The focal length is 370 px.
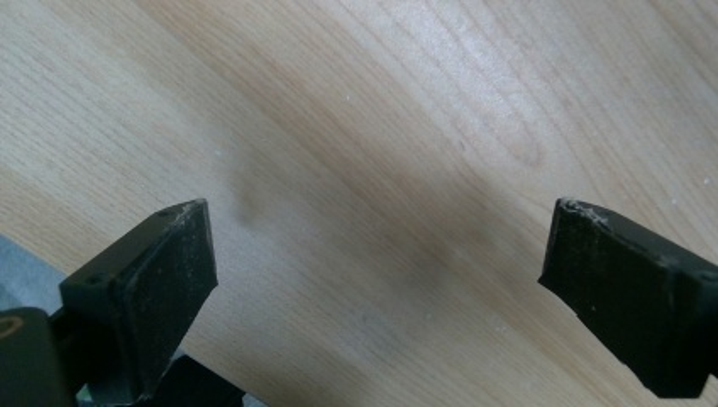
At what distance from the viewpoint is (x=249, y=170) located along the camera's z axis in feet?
0.356

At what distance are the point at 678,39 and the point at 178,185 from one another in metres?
0.148

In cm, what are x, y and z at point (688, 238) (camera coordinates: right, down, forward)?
(10.6, 1.1, 11.8)

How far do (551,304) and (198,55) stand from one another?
0.437 ft

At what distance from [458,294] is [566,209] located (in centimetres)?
5.1

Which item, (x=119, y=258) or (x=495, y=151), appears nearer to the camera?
(x=119, y=258)

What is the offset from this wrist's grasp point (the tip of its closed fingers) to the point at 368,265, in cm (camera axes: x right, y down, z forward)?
(-0.6, 1.3, 0.5)

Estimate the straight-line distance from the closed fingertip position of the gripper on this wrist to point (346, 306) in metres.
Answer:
0.032

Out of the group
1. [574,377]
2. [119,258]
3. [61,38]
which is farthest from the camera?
[574,377]

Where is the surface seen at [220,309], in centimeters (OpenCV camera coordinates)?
(-4.5, 3.5, 12.1)

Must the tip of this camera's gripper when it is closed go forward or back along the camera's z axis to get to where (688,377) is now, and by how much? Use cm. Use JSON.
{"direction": "back", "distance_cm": 5.2}

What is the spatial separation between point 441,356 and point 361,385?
3.0cm

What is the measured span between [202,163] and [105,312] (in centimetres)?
5.9

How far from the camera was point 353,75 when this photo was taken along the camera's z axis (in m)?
0.102

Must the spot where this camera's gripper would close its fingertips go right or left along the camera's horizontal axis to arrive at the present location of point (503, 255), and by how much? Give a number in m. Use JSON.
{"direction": "right", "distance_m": 0.038}

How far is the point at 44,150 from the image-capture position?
106 millimetres

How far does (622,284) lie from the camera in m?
0.069

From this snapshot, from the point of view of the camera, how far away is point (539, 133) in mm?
107

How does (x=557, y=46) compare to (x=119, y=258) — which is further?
(x=557, y=46)

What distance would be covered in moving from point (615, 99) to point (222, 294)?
0.437 feet

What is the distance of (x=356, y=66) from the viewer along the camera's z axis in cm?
10.1

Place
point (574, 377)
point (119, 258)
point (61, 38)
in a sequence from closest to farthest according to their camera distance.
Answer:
point (119, 258) < point (61, 38) < point (574, 377)

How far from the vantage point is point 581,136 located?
0.354 ft

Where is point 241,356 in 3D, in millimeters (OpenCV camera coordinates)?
(-40, 53, 126)

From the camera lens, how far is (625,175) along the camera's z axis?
0.365ft

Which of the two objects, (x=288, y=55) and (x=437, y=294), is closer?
(x=288, y=55)

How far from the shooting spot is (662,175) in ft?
0.367
